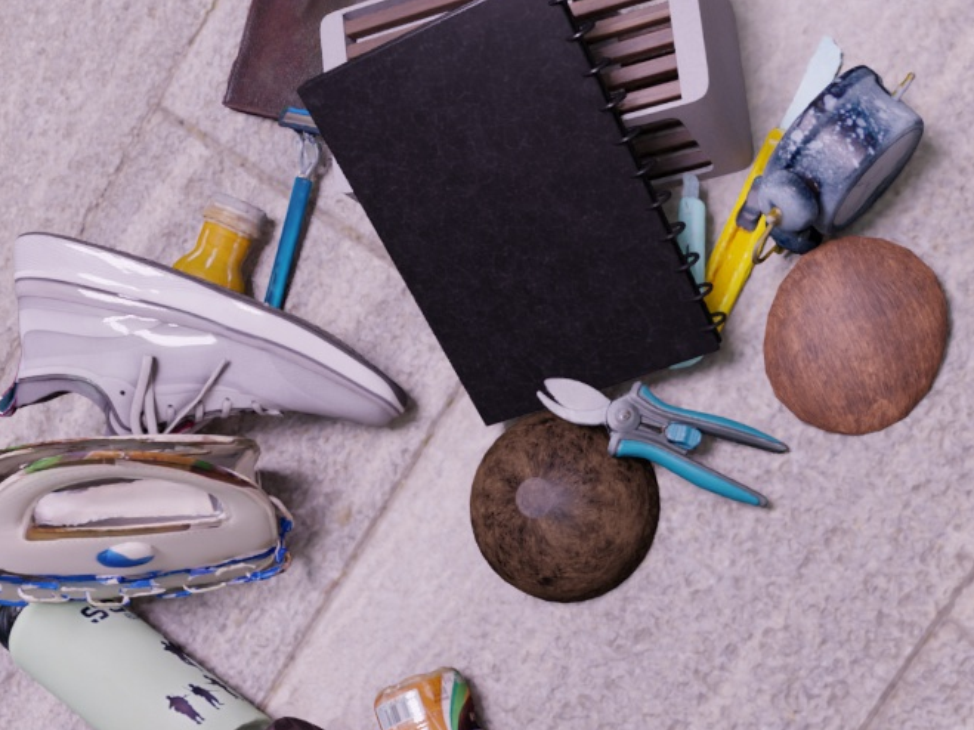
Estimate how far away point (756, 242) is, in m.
0.814
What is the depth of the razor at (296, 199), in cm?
92.7
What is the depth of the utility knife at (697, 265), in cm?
81.8
